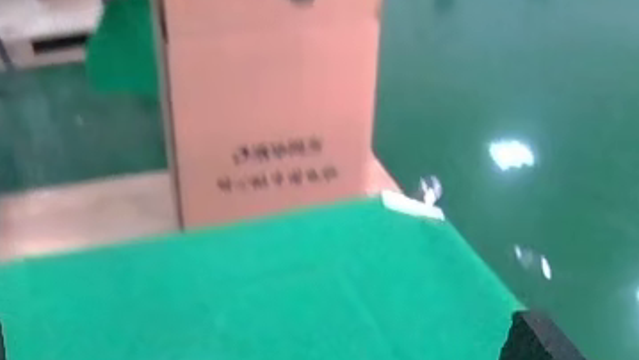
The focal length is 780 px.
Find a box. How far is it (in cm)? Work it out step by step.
Position in the image: (267, 54)
Edges: (160, 82), (377, 51)
Size in pixels = sqrt((377 - 160)^2 + (82 - 51)^2) = 219 px
Physical size: about 42.3 cm
Depth = focal length * physical size / size in pixels = 780 * 42.3 / 219 = 150.7 cm
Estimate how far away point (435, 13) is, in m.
3.03
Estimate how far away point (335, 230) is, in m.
0.91
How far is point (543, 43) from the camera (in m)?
2.77
